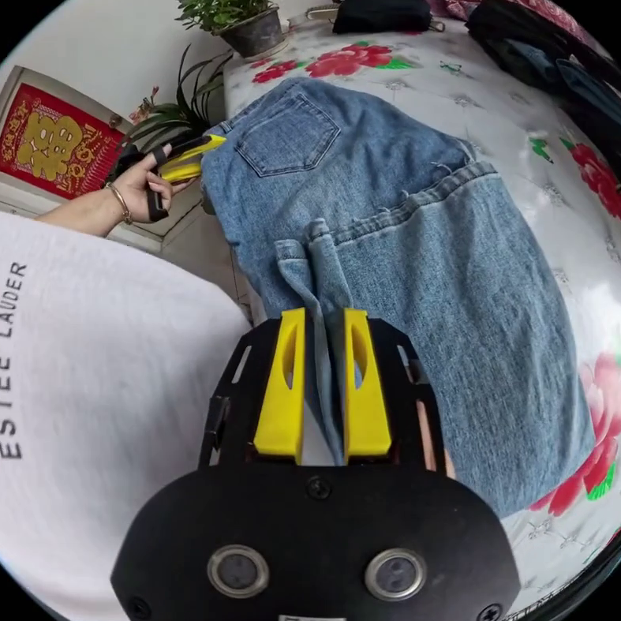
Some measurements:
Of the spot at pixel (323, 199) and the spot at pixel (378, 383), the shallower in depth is the spot at pixel (378, 383).
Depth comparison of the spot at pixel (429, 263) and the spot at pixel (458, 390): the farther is the spot at pixel (429, 263).
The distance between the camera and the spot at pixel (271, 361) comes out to 0.088 m.
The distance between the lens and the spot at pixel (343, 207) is 0.191 m.
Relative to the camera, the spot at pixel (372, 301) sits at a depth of 0.163 m.
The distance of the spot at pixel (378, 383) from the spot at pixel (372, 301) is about 0.096 m.
